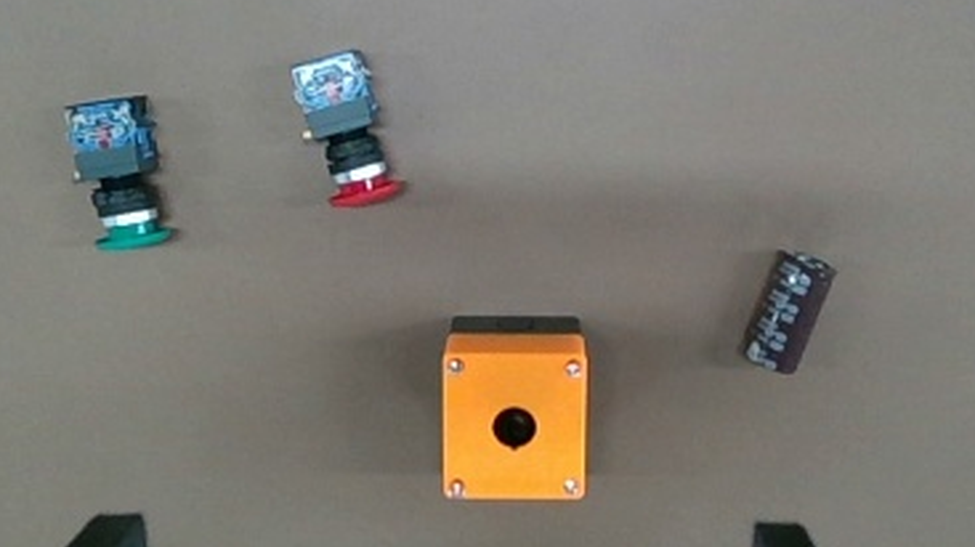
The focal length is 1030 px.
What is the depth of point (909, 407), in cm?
58.1
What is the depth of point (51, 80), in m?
0.548
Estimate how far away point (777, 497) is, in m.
0.590
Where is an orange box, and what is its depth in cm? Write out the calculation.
Pixel: (516, 370)
Endpoints: (515, 317), (515, 497)
Size in the image = 497 - 317 = 180 px
Physical size ≈ 9.3 cm
Depth = focal length × physical size / size in the image = 1030 × 9.3 / 180 = 53.2 cm
